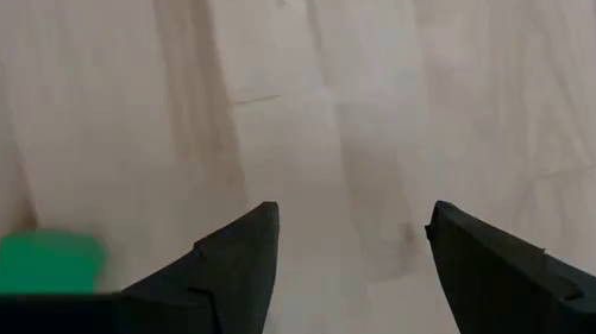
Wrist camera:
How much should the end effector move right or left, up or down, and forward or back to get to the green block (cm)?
left by 11.7 / down by 3.8 / forward by 2.9
